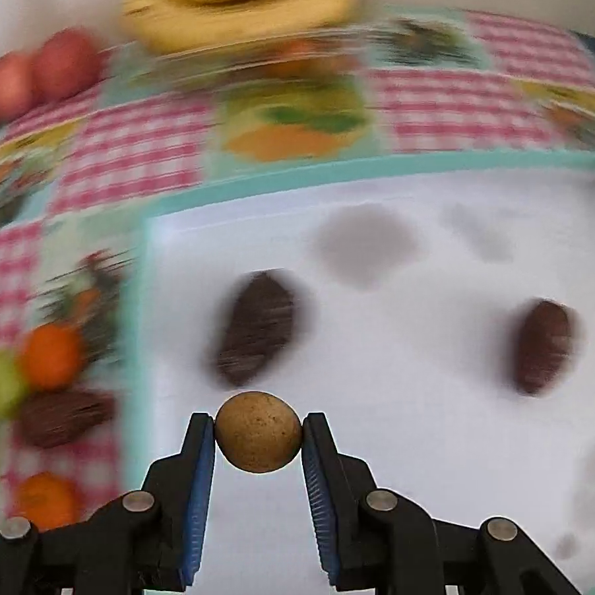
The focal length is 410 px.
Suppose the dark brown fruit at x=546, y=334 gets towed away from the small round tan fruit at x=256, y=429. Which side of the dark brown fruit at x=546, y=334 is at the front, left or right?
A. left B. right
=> B
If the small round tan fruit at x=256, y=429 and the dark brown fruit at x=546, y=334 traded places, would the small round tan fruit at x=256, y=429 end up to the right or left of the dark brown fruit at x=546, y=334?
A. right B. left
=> A
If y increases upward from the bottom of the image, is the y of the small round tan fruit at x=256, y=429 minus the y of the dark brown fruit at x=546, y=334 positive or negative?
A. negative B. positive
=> A
